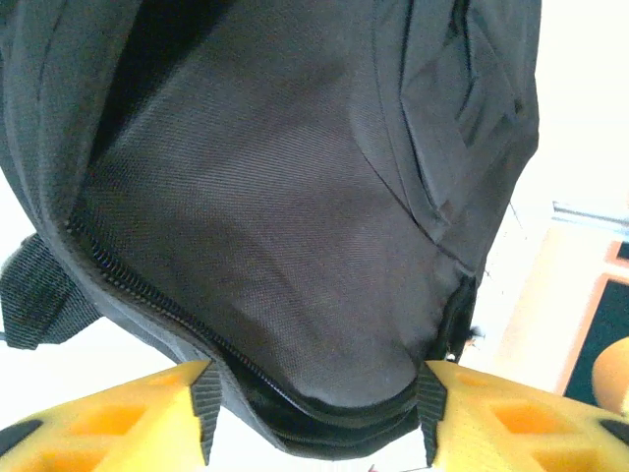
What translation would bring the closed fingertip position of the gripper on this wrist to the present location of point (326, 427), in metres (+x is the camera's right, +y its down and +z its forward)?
(0.006, 0.060, 0.099)

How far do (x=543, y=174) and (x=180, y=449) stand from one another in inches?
27.25

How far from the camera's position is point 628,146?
535 mm

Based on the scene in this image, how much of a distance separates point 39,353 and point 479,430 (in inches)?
7.34

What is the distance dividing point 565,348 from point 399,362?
2.030 ft

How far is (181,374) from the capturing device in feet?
0.27

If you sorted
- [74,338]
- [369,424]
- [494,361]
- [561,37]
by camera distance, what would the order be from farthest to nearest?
[494,361] → [561,37] → [369,424] → [74,338]

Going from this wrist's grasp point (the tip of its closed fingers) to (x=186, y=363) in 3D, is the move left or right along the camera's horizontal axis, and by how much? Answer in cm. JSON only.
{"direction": "left", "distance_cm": 3.0}

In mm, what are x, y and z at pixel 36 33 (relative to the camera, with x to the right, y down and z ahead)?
(-70, -52, 98)

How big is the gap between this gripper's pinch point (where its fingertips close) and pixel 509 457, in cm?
4.7

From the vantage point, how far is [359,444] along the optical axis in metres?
0.21

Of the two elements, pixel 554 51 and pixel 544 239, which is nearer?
pixel 554 51

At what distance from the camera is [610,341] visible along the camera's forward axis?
0.67 metres

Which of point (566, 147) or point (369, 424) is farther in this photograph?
point (566, 147)

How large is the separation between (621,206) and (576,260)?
12.1 cm

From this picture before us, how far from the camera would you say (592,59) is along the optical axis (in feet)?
1.40

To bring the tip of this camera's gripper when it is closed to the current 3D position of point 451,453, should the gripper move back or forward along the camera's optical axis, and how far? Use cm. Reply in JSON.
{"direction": "back", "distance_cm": 2.1}

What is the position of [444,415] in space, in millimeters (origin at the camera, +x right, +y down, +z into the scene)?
(26, 35, 76)

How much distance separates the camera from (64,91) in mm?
100

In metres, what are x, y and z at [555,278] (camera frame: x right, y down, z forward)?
(0.469, 0.078, 0.744)

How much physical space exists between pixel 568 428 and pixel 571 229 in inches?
33.20

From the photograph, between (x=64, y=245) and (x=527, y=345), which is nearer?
(x=64, y=245)

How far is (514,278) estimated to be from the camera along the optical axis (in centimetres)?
65.7

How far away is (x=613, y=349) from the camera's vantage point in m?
0.67

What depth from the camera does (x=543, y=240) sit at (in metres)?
0.78

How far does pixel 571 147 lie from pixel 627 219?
22.9cm

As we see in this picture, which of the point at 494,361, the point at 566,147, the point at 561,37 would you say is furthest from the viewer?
the point at 494,361
